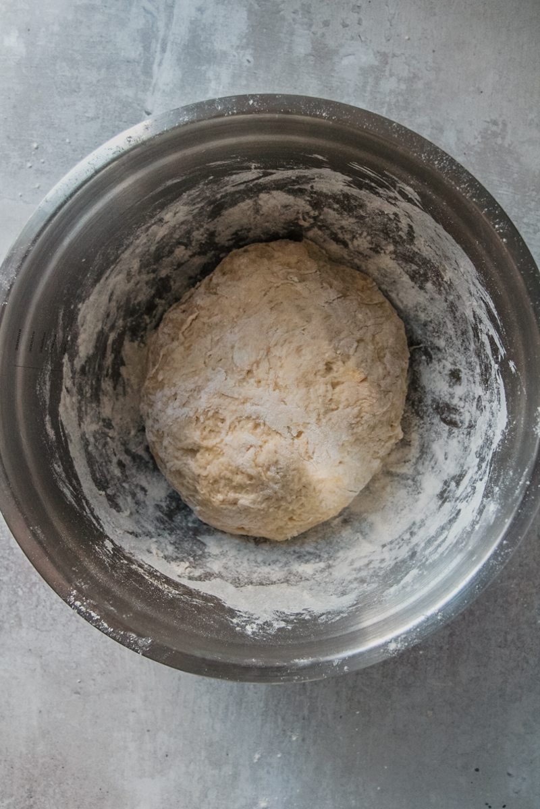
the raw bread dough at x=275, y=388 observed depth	17.1 in
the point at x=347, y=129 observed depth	14.4 in
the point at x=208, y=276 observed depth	18.0 in
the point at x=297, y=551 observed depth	17.8 in
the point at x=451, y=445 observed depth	17.1 in
